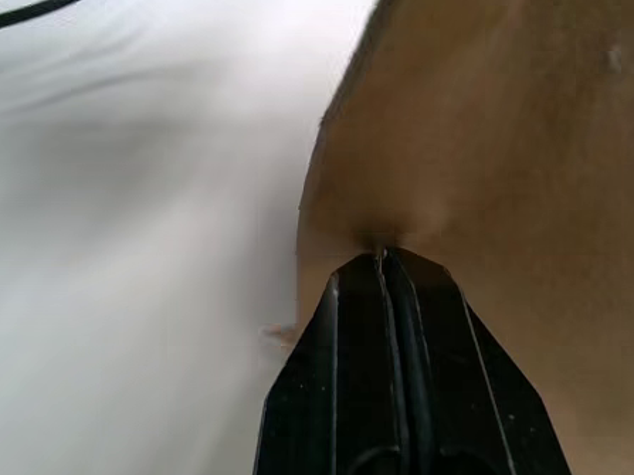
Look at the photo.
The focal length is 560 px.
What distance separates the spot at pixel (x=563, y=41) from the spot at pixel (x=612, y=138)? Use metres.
0.016 metres
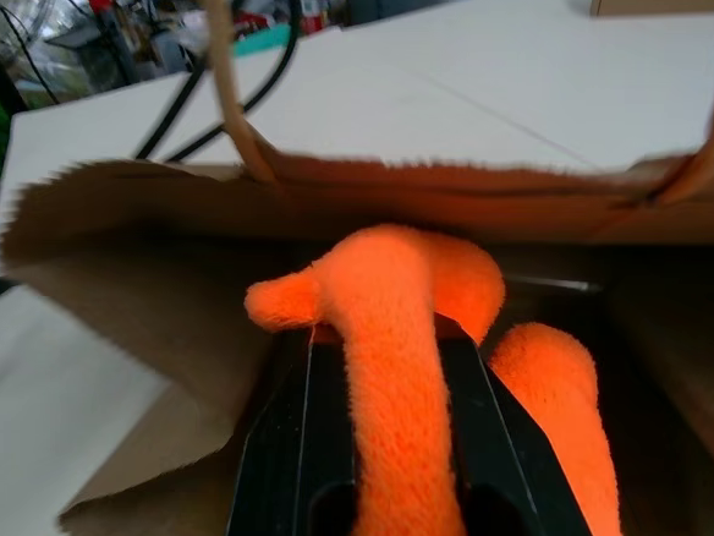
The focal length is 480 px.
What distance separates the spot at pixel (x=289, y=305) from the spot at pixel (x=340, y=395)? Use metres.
0.029 metres
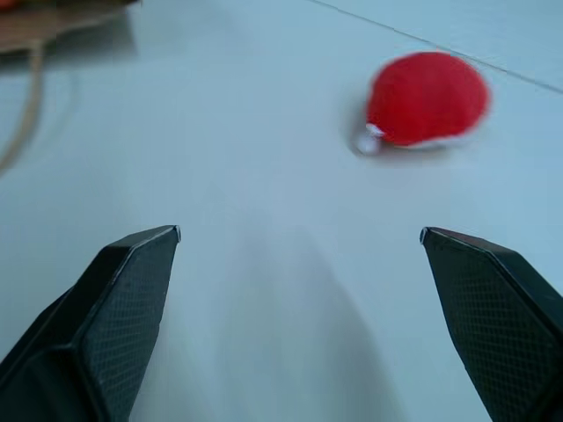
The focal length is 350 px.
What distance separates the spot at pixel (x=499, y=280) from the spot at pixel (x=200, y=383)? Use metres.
0.097 metres
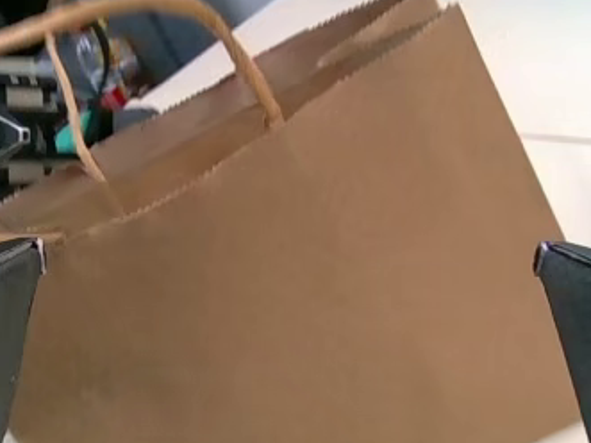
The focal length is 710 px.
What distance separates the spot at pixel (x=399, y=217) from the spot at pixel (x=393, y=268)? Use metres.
0.016 metres
